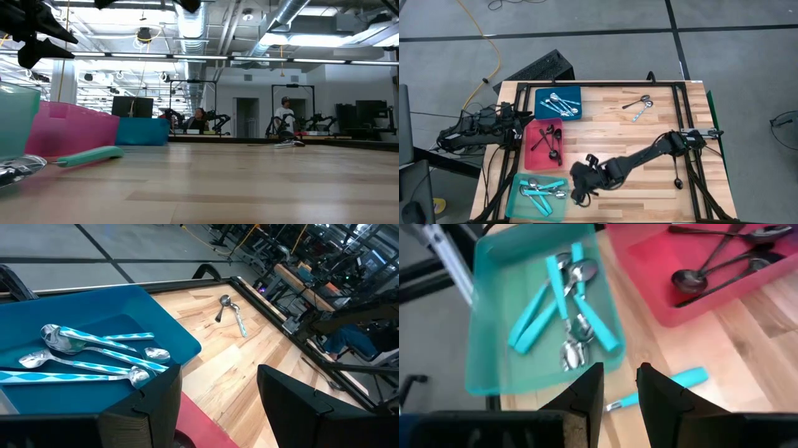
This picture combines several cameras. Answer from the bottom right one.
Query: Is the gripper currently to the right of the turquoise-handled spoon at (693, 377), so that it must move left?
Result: no
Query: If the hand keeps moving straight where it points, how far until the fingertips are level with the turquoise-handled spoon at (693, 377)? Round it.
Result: roughly 0.11 m
